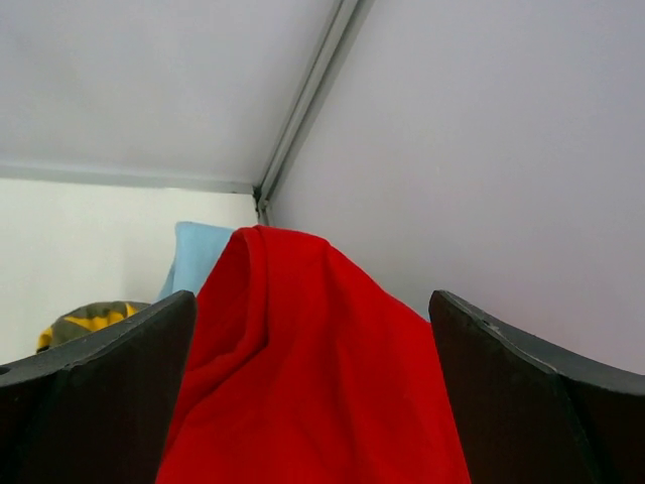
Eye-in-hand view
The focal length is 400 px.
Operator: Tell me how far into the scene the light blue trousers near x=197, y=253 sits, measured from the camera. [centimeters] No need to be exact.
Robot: The depth is 32 centimeters.
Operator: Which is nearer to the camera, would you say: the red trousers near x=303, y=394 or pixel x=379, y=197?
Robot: I'd say the red trousers near x=303, y=394.
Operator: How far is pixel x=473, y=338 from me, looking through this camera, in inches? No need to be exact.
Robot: I'd say 4 inches.
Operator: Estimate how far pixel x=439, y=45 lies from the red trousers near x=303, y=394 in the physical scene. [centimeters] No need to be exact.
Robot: Around 32 centimeters.
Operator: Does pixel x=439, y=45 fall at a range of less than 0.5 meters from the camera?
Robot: yes
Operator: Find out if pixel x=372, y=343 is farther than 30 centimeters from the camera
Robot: no
